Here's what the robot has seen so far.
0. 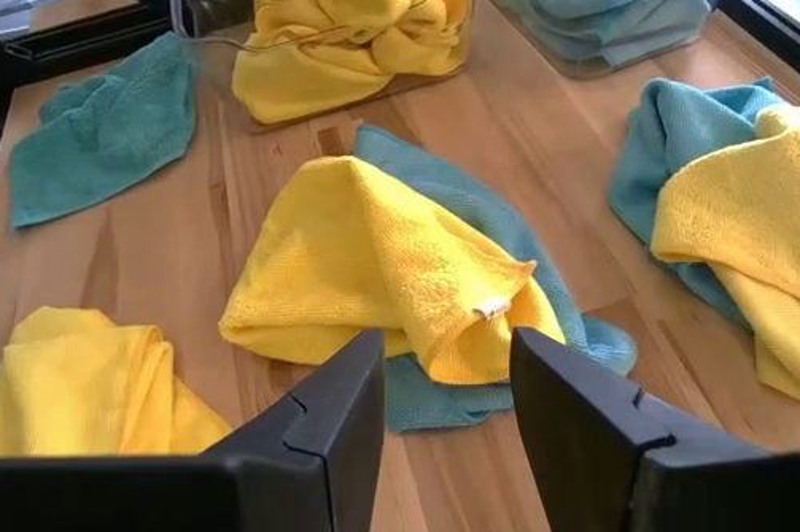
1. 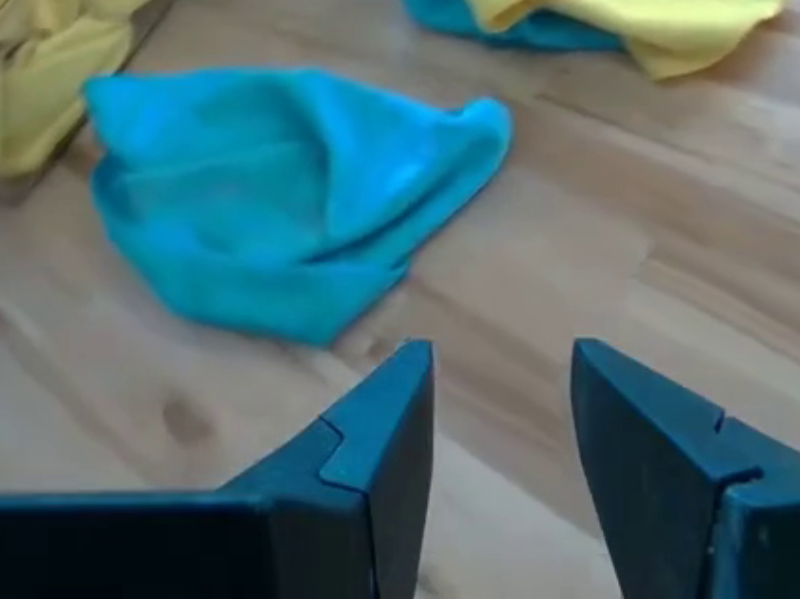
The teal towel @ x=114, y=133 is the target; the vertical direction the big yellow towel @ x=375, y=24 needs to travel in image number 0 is down.
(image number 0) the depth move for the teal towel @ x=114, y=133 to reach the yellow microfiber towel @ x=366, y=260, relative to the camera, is closer
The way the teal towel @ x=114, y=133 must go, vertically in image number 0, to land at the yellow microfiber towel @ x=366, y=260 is down.
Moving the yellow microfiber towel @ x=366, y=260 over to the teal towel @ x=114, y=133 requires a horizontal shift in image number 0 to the left.
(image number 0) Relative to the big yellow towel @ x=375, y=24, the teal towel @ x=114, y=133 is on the left in the image.
